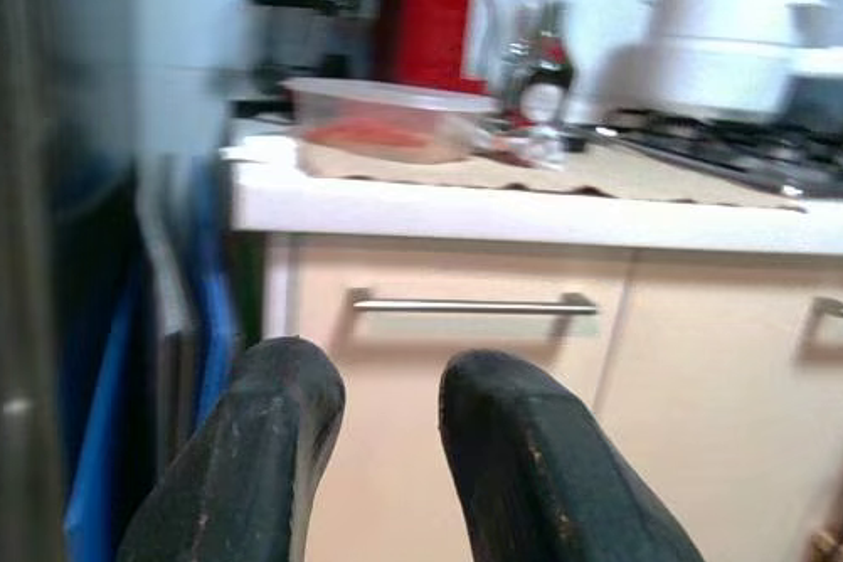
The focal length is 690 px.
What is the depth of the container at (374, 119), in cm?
62.2
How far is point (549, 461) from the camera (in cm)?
6.8
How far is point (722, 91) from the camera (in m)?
0.841
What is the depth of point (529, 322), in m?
0.549
